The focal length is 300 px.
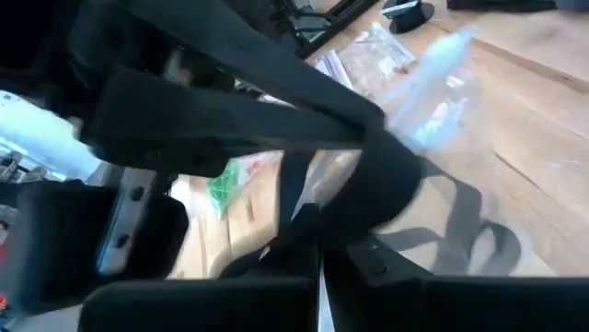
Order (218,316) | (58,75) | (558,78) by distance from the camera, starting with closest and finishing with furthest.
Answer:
(218,316) → (58,75) → (558,78)

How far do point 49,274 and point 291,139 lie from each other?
100mm

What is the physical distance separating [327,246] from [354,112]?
0.04 m

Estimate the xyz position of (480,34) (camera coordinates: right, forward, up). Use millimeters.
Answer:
(228, 355, 157)

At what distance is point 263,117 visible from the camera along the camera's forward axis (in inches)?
3.62

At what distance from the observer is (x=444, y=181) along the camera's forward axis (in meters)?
0.28

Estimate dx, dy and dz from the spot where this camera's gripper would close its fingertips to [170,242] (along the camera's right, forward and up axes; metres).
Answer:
(-0.070, 0.038, -0.019)

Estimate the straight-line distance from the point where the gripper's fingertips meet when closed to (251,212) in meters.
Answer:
0.32

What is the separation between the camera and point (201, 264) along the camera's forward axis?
41.2cm

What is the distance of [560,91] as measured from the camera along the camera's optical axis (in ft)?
0.85

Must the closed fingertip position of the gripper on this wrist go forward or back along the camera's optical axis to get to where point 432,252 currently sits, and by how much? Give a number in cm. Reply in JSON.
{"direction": "forward", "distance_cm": 13.8}

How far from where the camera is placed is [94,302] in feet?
0.12

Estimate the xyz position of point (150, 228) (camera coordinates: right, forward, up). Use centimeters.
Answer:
(-6.5, 13.7, -2.9)

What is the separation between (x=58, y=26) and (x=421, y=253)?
0.27 meters

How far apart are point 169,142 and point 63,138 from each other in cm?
416.9

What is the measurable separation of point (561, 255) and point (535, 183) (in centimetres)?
5.8

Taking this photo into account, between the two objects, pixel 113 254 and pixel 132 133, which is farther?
pixel 113 254

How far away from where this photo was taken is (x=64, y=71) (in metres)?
0.10

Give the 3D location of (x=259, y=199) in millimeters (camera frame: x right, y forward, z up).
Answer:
(-44, 419, -47)

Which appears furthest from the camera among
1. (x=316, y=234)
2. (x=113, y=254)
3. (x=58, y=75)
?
(x=113, y=254)

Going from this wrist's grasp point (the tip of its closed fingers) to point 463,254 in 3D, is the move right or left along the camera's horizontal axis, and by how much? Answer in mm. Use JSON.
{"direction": "right", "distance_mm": 124}

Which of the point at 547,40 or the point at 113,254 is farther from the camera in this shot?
the point at 547,40

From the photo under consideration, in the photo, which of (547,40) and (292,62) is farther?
(547,40)

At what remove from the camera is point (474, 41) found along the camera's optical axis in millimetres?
354

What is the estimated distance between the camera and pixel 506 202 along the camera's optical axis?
236 millimetres

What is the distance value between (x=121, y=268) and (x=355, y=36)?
0.51m

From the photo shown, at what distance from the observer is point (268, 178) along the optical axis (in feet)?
1.43
